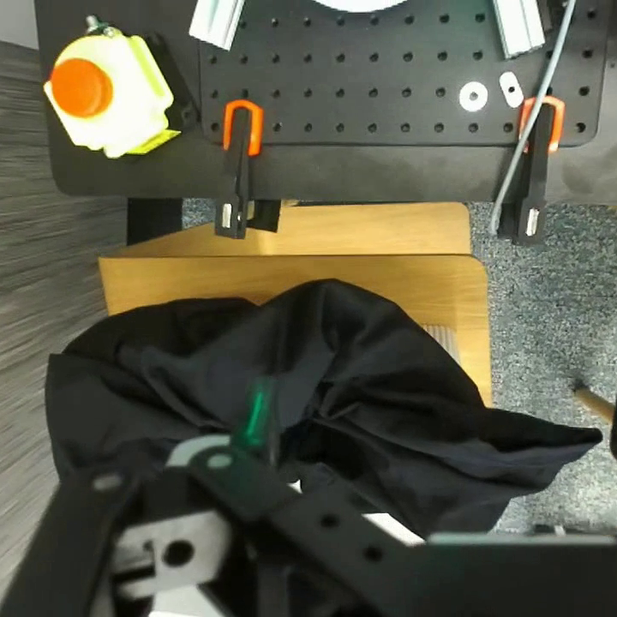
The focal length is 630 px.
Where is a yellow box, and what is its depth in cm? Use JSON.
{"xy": [125, 103], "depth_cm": 46.5}
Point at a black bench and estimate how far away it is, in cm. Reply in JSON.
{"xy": [378, 176], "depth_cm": 49.7}
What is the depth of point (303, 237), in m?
0.951
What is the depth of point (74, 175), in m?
0.545
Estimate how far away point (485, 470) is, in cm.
51.2
